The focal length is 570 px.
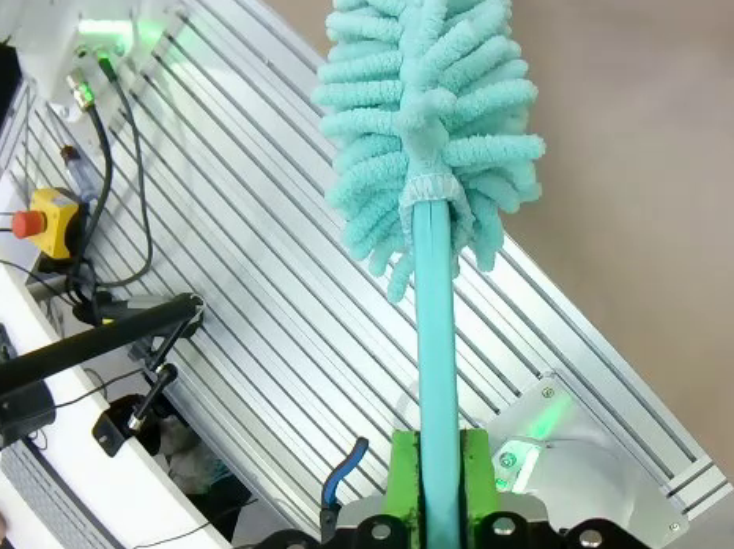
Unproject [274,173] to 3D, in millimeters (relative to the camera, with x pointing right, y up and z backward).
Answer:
(-100, 109, -603)

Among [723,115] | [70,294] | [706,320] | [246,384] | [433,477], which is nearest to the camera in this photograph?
[433,477]

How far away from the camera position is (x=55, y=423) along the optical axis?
2.289 feet

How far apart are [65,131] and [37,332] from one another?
282 mm

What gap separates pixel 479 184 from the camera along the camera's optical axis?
150mm

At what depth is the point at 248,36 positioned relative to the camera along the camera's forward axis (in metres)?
0.583

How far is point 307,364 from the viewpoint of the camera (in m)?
0.637

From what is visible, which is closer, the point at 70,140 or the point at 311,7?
the point at 311,7

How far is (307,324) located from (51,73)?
44.3 cm

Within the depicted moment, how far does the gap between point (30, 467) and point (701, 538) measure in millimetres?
1425

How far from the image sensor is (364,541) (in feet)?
0.327

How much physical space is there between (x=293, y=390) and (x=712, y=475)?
473mm

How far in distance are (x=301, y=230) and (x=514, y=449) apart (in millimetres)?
317

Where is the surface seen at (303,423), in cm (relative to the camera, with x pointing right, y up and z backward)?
(-7.8, -17.7, -65.9)

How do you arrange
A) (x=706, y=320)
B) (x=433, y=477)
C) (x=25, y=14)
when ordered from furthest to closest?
(x=25, y=14) > (x=706, y=320) > (x=433, y=477)

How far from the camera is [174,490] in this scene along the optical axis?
0.636 meters

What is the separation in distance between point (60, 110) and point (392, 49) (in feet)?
2.285

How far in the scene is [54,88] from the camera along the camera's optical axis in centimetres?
61.3

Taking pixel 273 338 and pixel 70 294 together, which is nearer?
pixel 273 338

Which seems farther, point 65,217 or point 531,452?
point 65,217

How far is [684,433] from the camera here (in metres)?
0.480

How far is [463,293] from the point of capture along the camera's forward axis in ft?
1.786

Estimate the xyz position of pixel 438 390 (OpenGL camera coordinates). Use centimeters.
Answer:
(1.6, -2.7, -12.9)
